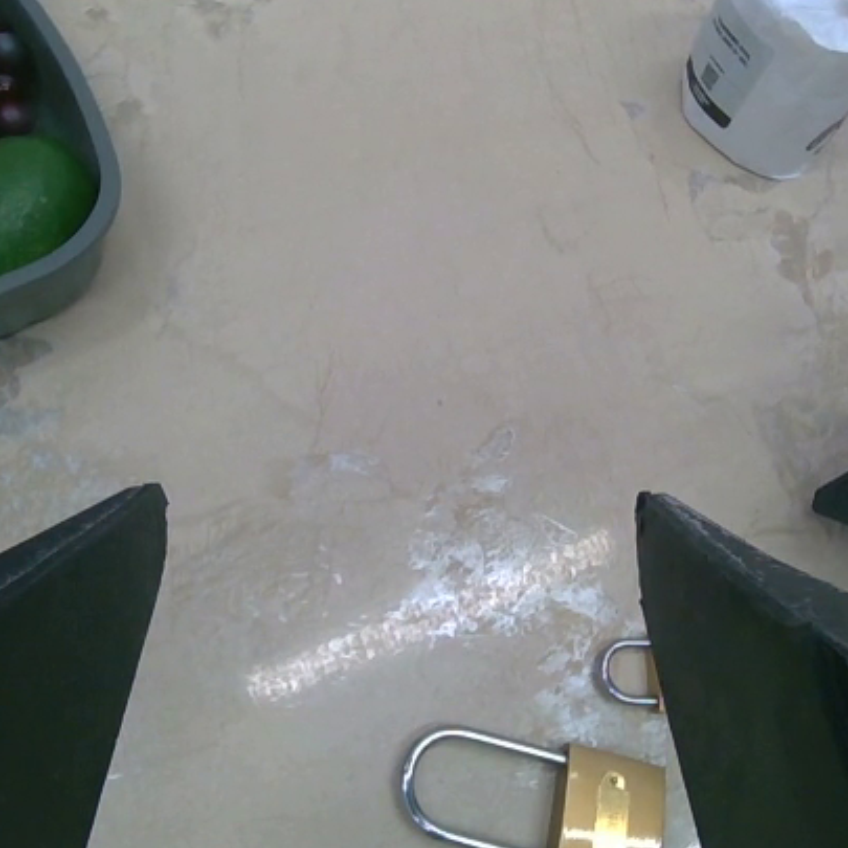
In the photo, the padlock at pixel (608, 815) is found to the right of the gripper.
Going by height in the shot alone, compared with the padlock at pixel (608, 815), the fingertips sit higher.
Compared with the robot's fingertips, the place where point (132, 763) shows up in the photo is lower.
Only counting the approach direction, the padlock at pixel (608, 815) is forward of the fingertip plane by 0.8 cm.
